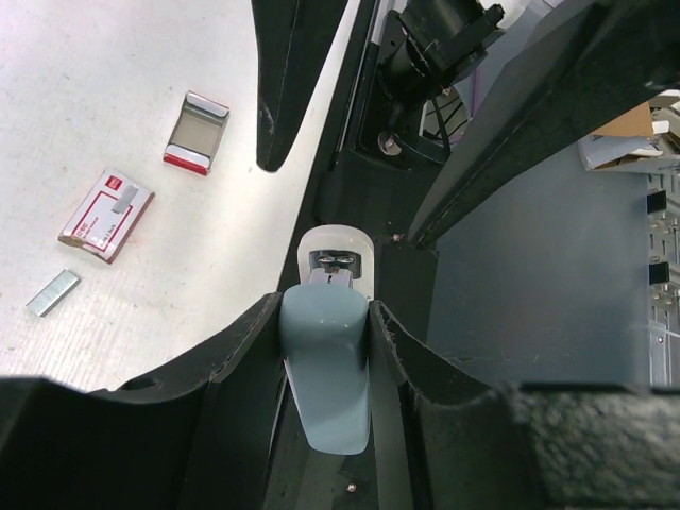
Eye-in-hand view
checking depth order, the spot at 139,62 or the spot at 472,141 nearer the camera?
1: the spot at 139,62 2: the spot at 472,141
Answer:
2
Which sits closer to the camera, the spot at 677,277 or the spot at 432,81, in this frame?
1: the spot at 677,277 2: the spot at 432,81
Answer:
2
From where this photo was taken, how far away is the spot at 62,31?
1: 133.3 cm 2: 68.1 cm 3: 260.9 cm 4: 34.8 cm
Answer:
4
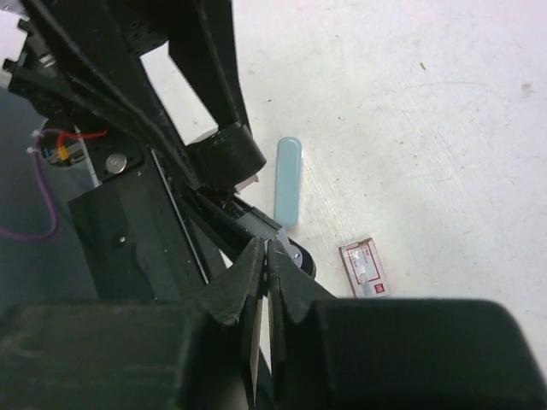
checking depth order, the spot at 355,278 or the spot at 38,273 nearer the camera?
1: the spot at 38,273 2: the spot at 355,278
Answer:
2
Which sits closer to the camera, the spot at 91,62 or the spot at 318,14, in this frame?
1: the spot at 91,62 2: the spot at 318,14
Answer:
1
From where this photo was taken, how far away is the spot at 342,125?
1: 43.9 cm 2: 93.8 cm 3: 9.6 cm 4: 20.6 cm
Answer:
1
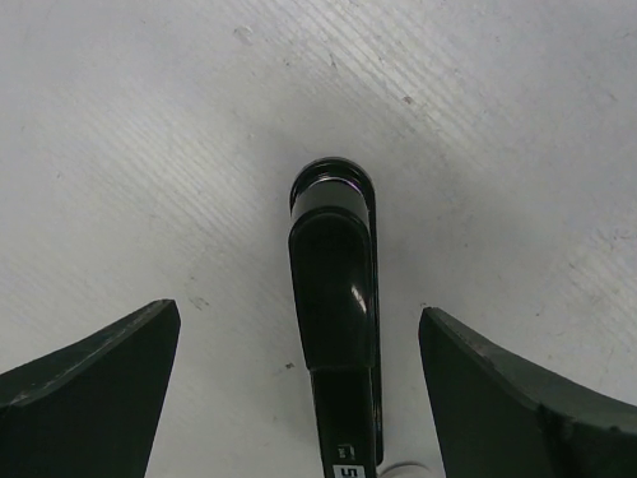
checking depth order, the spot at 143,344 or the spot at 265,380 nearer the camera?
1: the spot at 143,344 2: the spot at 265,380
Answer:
1
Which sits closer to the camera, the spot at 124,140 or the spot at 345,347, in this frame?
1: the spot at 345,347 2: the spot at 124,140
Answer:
1
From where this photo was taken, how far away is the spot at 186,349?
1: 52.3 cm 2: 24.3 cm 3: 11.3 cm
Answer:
2
